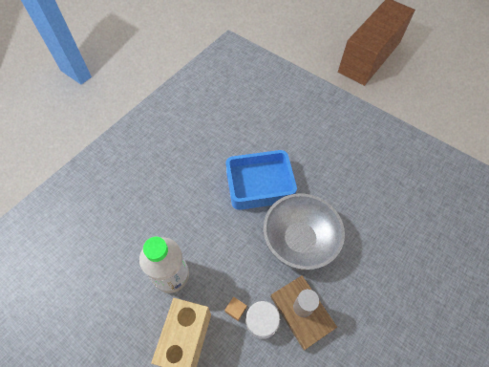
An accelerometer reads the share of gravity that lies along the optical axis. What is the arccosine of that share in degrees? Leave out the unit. 30
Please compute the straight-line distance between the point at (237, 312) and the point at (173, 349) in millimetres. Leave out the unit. 102
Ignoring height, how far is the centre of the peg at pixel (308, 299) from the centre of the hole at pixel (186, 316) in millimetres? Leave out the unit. 167
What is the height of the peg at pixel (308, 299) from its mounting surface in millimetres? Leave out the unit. 51
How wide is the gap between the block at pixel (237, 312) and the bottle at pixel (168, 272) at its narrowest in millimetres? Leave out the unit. 76
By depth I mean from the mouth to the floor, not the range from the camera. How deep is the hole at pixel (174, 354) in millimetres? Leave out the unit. 27
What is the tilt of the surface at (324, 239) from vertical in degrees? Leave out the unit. 64
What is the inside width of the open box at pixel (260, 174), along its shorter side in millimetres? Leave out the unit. 80
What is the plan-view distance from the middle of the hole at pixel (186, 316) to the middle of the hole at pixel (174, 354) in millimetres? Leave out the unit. 47
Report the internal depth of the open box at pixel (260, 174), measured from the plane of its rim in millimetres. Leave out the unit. 25
